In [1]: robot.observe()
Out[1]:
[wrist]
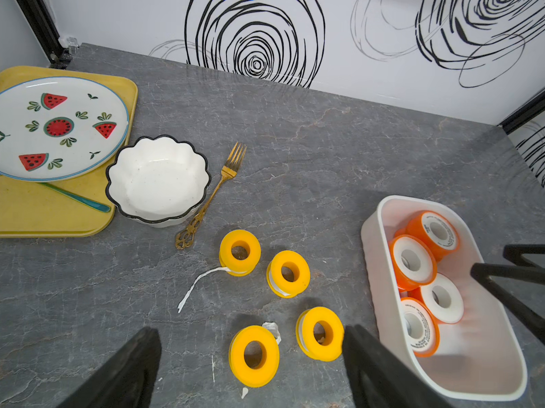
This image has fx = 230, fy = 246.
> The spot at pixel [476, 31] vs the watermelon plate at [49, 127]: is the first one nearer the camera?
no
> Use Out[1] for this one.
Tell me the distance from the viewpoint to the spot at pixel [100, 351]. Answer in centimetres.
24.1 cm
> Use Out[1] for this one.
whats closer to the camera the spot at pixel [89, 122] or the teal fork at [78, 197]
the teal fork at [78, 197]
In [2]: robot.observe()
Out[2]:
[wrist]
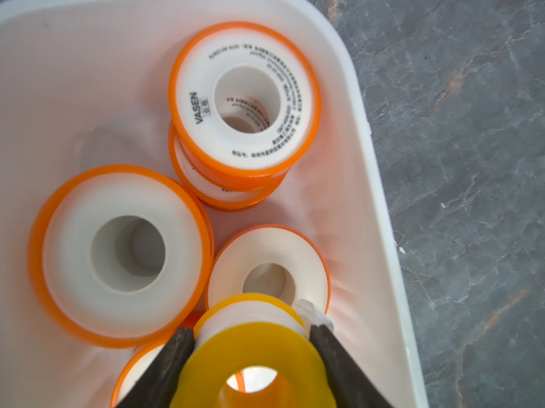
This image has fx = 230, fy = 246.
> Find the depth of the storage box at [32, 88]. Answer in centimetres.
8.9 cm
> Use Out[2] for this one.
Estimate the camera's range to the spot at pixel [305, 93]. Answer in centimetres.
11.1 cm
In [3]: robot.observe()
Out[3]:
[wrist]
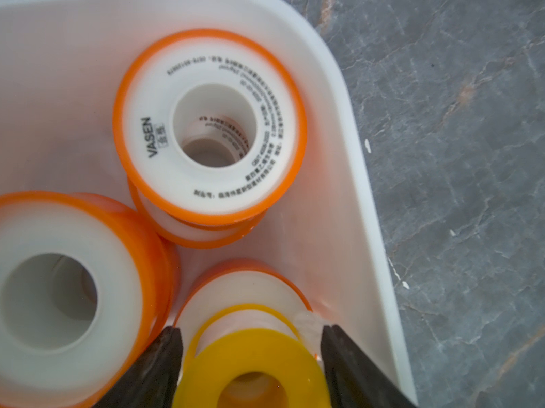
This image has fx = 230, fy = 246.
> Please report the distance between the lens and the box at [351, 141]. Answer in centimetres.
8.2 cm
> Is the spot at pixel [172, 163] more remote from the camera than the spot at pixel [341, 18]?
no
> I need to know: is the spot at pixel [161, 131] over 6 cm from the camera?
yes
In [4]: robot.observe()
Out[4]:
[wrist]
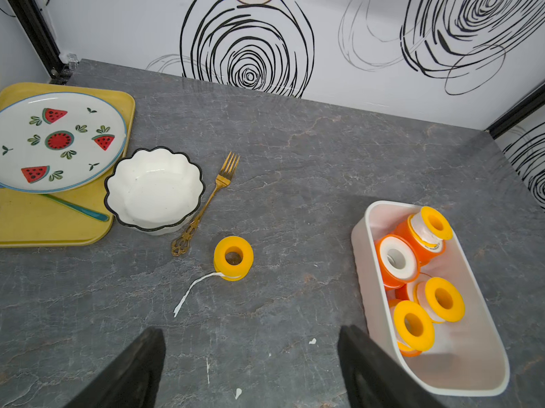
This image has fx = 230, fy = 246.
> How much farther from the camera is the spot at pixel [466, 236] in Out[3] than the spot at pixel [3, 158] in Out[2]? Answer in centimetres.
8.7 cm
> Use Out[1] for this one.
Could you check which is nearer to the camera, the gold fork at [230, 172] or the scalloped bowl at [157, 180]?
the scalloped bowl
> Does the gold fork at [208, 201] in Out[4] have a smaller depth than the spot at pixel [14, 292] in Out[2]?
no
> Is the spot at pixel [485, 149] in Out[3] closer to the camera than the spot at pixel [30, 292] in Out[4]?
yes
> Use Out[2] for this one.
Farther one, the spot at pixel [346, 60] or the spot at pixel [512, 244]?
the spot at pixel [512, 244]
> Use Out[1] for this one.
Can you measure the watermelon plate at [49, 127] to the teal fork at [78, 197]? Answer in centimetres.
13.6 cm
